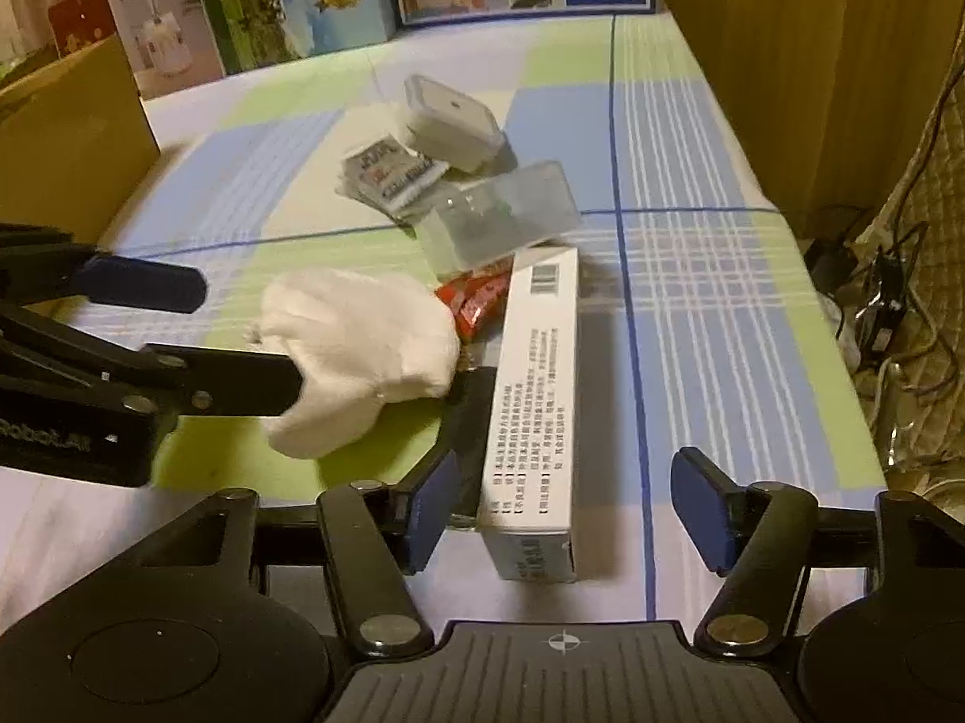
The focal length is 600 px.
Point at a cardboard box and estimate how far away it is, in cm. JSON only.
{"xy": [526, 482], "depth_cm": 16.8}
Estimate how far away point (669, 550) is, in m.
0.187
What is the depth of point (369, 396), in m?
0.207
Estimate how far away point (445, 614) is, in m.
0.175
